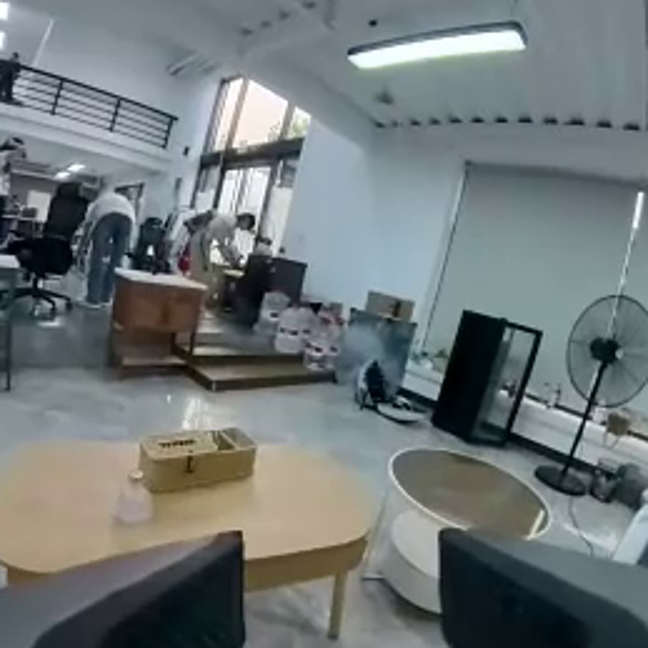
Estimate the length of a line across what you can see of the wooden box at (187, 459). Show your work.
True span ≈ 33.2 cm
Edge pixels: (138, 469), (257, 447)
Apparent span = sqrt((257 - 138)^2 + (469 - 447)^2) = 121 px
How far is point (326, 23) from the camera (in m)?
2.24
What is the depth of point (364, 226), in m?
4.65
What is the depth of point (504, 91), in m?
2.88
